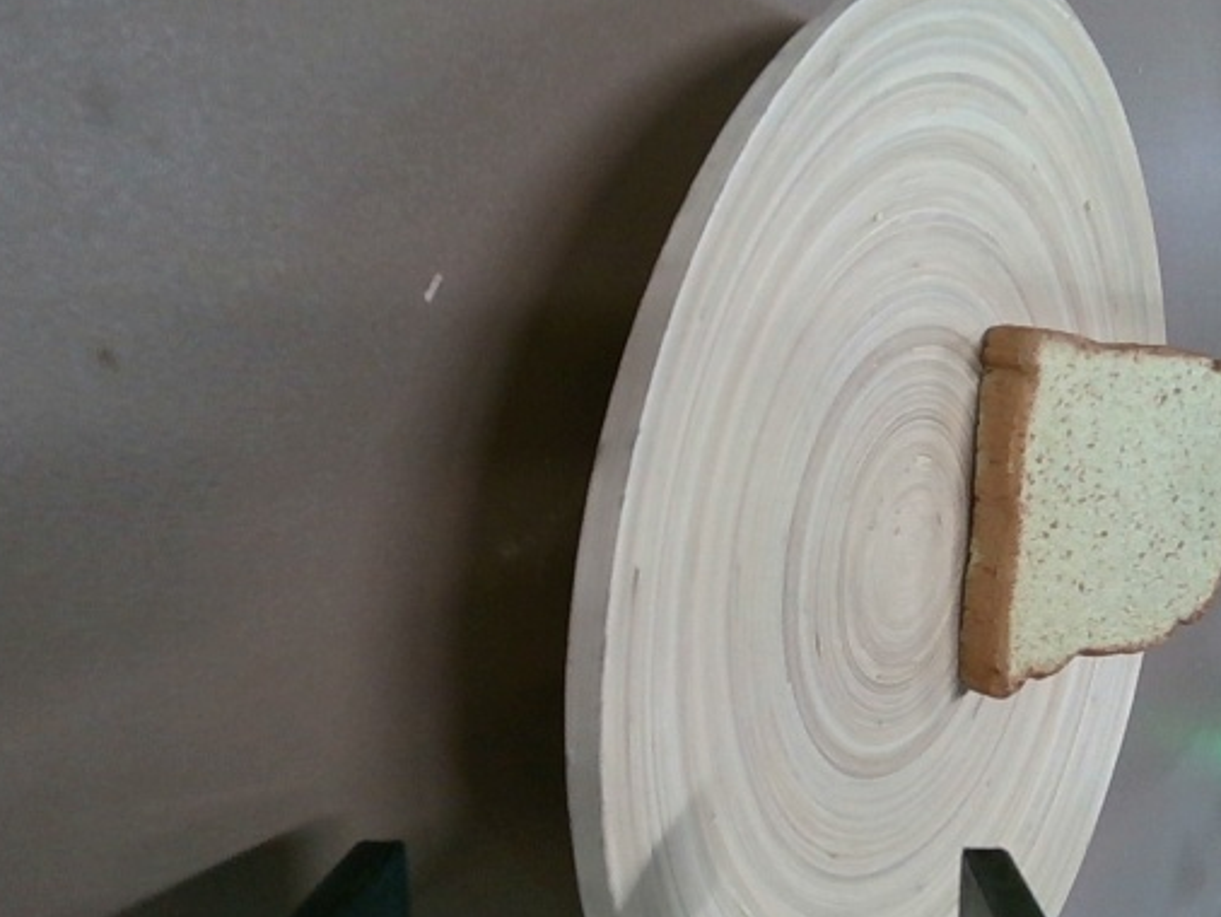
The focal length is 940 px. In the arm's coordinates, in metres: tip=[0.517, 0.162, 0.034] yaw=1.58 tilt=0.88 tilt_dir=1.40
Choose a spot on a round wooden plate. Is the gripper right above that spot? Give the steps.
Round wooden plate: at (790, 768)
Going straight down, the gripper lands at: (660, 852)
Error right in the image ≈ 0.062 m
Error up in the image ≈ -0.017 m, after correcting for the viewing angle (in raw pixels, the point is above the landing spot)
Image right, in the arm's axes = (cos(yaw), sin(yaw)) = (cos(1.58), sin(1.58)) = (-0.009, 1.000)
Image up, in the arm's axes = (-sin(yaw), cos(yaw)) = (-1.000, -0.009)
Move = error right × image right + error up × image up = 0.062 × (-0.009, 1.000) + (-0.017) × (-1.000, -0.009) = (0.016, 0.062) m
Target = tip + move = (0.517, 0.162) + (0.016, 0.062) = (0.533, 0.224) m
Length of the move = √(0.016² + 0.062²) = 0.064 m
Lined up (within 0.02 m)? 0.064 ≥ 0.02, so no
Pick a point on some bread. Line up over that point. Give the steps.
Bread: at (1111, 447)
Going straight down, the gripper lands at: (660, 852)
Error right in the image ≈ 0.204 m
Error up in the image ≈ 0.047 m
Image right, in the arm's axes = (cos(yaw), sin(yaw)) = (cos(1.58), sin(1.58)) = (-0.009, 1.000)
Image up, in the arm's axes = (-sin(yaw), cos(yaw)) = (-1.000, -0.009)
Move = error right × image right + error up × image up = 0.204 × (-0.009, 1.000) + 0.047 × (-1.000, -0.009) = (-0.049, 0.204) m
Target = tip + move = (0.517, 0.162) + (-0.049, 0.204) = (0.468, 0.366) m
Length of the move = √((-0.049)² + 0.204²) = 0.210 m
Already lined up (within 0.02 m)? 0.210 ≥ 0.02, so no
